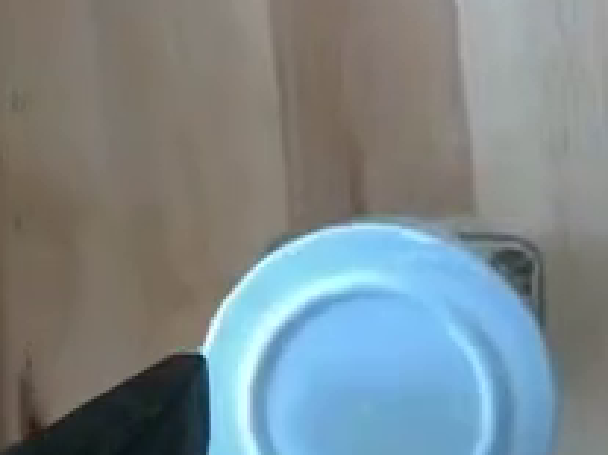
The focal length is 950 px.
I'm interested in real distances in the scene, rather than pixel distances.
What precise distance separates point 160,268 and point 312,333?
0.397ft

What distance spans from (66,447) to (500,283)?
0.181 feet

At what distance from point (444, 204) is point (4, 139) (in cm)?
10.9

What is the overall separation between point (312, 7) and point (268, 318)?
4.83 inches

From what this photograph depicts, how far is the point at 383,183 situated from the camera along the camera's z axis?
21.8 centimetres

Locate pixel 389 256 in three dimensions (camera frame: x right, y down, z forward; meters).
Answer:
(0.010, 0.003, 0.112)

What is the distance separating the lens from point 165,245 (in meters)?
0.230

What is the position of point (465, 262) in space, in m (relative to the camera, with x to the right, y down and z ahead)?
(0.019, 0.004, 0.112)

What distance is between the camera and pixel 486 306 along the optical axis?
0.363ft

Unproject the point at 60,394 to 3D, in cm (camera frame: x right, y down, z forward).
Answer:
(-5.9, 4.1, 23.7)

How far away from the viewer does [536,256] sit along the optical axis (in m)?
0.210

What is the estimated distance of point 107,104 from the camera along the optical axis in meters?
0.232

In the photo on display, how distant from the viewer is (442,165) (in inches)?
8.47

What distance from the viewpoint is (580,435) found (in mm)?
210

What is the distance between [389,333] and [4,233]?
15.2 cm

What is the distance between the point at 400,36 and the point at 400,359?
12.0 centimetres

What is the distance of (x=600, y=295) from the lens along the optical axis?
0.208 m

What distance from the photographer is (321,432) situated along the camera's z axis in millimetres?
115
